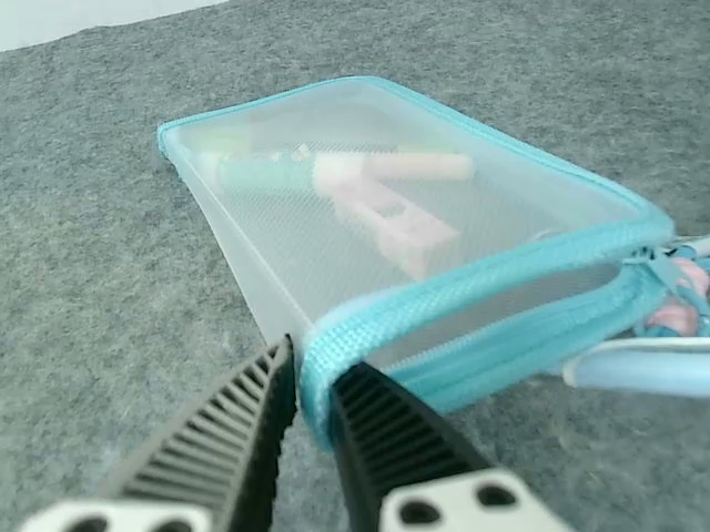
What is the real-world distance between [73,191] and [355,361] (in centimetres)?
21.3

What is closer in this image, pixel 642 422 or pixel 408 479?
pixel 408 479

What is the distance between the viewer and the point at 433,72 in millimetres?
287

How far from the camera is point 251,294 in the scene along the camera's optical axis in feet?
0.650

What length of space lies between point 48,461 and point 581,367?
19.0cm

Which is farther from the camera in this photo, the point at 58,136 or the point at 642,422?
the point at 58,136

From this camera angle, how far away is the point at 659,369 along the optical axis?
0.142m

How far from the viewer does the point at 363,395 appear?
0.348 ft

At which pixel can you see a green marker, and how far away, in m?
[266,174], 0.226 m

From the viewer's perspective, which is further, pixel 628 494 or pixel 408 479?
pixel 628 494

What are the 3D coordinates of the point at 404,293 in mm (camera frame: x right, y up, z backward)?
(13, -6, -126)

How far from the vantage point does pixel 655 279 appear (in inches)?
6.23

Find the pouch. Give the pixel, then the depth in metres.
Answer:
[288, 255], 0.191 metres

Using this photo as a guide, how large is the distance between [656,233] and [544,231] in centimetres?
4.6

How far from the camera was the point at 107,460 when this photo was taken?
0.596 feet

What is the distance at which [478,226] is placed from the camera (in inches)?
7.79

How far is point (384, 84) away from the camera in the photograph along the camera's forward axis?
0.282 meters

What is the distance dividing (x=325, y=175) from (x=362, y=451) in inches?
6.08

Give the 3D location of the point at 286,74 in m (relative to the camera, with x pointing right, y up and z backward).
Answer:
(-0.041, 0.119, -0.306)
